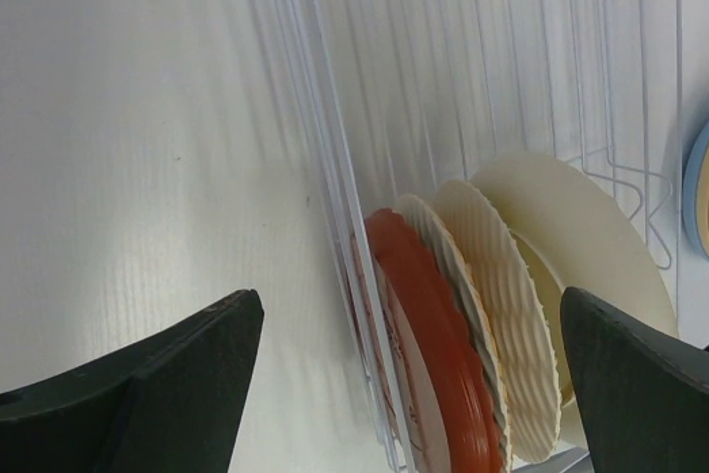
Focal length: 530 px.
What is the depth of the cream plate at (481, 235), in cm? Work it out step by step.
Physical size: about 14.4 cm
Edge pixels: (462, 182), (551, 450)
Size in the image = sqrt((551 - 462)^2 + (450 - 182)^2) = 282 px
Distance from the camera = focal length * physical size / size in the image = 530 * 14.4 / 282 = 27.1 cm
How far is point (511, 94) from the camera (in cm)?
42.7
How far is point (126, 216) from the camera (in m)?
0.30
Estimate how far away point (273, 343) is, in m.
0.37
